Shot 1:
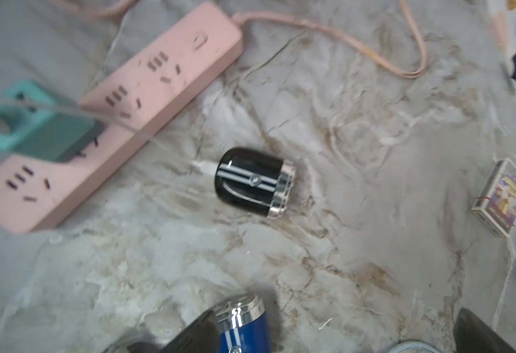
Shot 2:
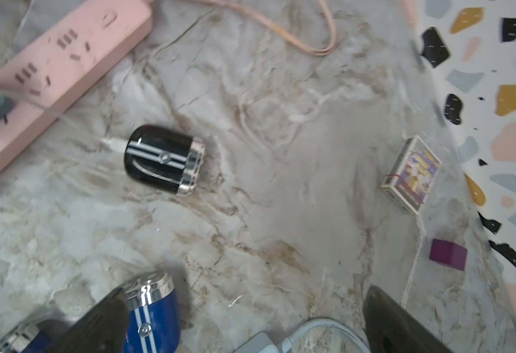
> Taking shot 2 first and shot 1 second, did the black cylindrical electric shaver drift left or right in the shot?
right
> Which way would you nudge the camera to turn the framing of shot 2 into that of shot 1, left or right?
left
